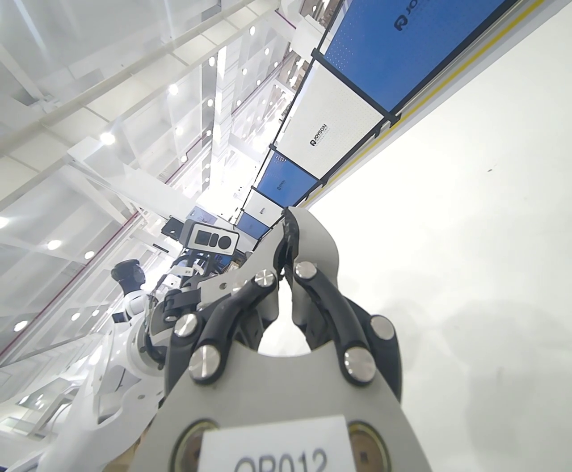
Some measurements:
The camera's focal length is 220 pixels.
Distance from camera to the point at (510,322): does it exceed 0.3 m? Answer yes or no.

No.

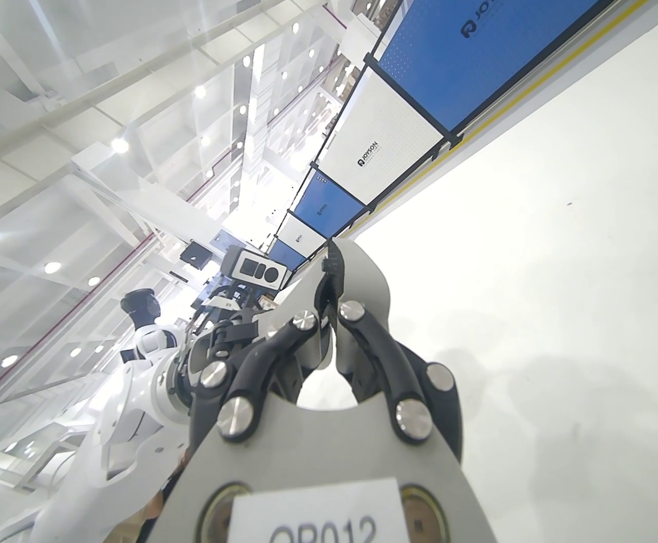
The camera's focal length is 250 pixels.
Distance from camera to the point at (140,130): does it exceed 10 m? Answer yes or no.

No.

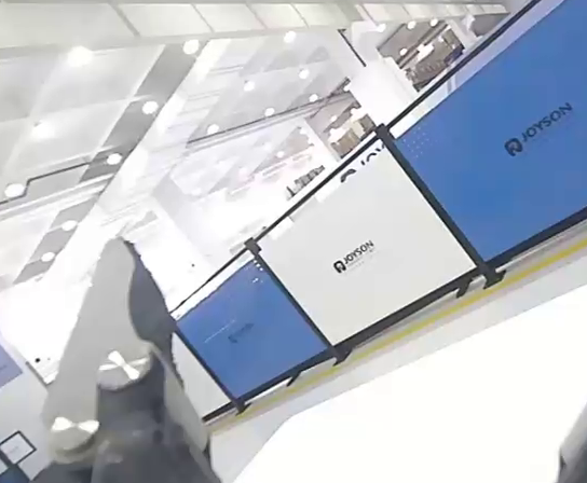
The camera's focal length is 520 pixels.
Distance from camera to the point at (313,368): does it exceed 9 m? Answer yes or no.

No.

